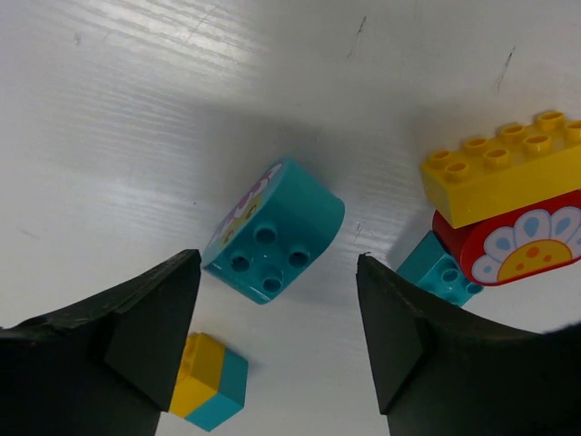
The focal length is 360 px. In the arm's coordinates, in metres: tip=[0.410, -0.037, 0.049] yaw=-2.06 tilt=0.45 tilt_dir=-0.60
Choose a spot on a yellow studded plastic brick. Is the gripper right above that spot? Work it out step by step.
Yellow studded plastic brick: pixel (519, 168)
Spot straight below the gripper: (275, 261)
Error right in the picture ≈ 0.095 m
Error up in the picture ≈ 0.038 m
Picture right, in the arm's axes = (cos(yaw), sin(yaw)) = (cos(-2.06), sin(-2.06)) = (-0.470, -0.883)
Picture up, in the arm's axes = (-sin(yaw), cos(yaw)) = (0.883, -0.470)
Move = error right × picture right + error up × picture up = 0.095 × (-0.470, -0.883) + 0.038 × (0.883, -0.470) = (-0.011, -0.102) m
New position = tip + move = (0.410, -0.037) + (-0.011, -0.102) = (0.399, -0.139) m
Length of the move = √((-0.011)² + (-0.102)²) = 0.103 m
Lined up (within 0.02 m)? 0.103 ≥ 0.02, so no
